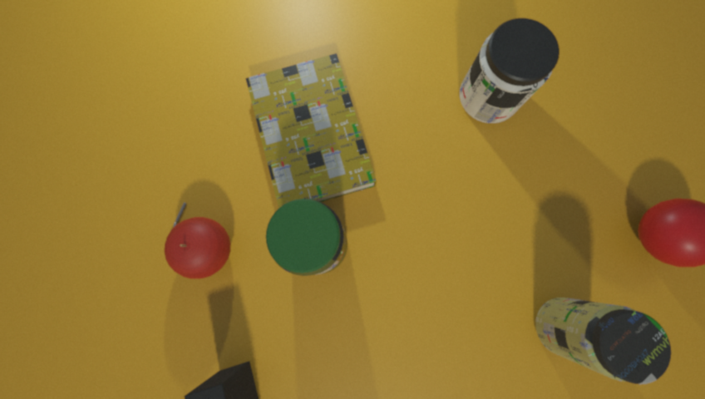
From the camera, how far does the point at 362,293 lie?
467mm

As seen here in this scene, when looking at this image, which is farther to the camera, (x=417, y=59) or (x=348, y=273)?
(x=417, y=59)

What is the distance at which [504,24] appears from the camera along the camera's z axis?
40.4cm

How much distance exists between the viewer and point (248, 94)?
0.520 m

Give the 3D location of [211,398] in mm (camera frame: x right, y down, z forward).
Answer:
(-137, 194, 361)

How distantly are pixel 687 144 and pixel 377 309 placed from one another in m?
0.466

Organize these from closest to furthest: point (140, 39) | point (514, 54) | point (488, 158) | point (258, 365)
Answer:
point (514, 54), point (258, 365), point (488, 158), point (140, 39)

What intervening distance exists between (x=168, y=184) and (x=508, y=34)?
1.496 feet

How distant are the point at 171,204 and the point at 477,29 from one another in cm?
49.0

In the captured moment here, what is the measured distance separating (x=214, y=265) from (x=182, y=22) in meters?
0.366

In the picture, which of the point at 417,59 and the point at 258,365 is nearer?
the point at 258,365

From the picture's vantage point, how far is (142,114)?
1.698 feet

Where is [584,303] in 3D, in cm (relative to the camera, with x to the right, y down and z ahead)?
(24.5, 11.0, 39.1)

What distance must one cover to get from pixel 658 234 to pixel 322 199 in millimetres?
395

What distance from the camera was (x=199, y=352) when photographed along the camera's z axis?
0.458 metres

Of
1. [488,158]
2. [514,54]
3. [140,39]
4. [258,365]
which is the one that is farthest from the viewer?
[140,39]

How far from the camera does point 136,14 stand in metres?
0.547

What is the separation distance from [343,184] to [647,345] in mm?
340

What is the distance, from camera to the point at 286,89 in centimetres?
49.0

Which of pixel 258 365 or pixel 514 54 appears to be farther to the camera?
pixel 258 365

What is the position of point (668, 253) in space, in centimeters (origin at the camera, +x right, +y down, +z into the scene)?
(35.7, 6.1, 42.0)

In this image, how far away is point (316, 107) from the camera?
1.590 feet

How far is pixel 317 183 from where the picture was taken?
466 millimetres
